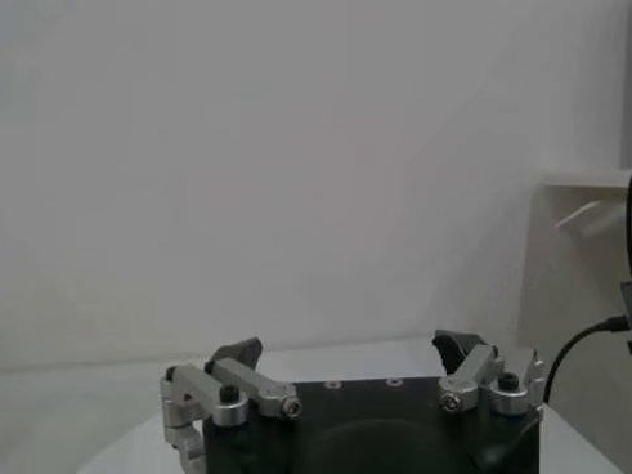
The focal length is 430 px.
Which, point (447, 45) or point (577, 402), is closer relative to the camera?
point (447, 45)

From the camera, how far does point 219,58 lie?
0.53m

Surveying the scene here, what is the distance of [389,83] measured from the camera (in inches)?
21.95

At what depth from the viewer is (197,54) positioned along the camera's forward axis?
52.9 centimetres

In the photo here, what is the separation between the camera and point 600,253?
592 millimetres

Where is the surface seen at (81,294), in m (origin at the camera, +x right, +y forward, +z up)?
(-0.308, 0.565, -0.075)

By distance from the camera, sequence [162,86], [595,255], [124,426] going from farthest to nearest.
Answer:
[595,255] > [162,86] > [124,426]

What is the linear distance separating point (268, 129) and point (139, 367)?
35.4cm

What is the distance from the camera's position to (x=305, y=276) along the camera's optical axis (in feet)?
1.94

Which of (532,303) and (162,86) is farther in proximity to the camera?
(532,303)

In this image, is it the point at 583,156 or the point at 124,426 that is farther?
the point at 583,156

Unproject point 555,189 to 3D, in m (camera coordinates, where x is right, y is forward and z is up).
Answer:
(0.343, 0.599, 0.067)

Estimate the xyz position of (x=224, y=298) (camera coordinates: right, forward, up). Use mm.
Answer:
(-124, 586, -84)

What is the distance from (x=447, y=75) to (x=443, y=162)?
0.376 ft

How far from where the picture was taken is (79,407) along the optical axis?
472 mm

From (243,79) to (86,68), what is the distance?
0.19 meters

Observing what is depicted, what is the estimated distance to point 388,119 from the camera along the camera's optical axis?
1.856 feet

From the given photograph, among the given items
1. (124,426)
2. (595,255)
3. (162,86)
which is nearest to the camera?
(124,426)

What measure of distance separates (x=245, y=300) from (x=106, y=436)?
23.1 centimetres

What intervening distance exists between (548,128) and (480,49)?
0.15 meters

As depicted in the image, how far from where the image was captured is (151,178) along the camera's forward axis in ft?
1.80

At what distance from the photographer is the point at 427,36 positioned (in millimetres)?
552

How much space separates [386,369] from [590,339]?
0.35m
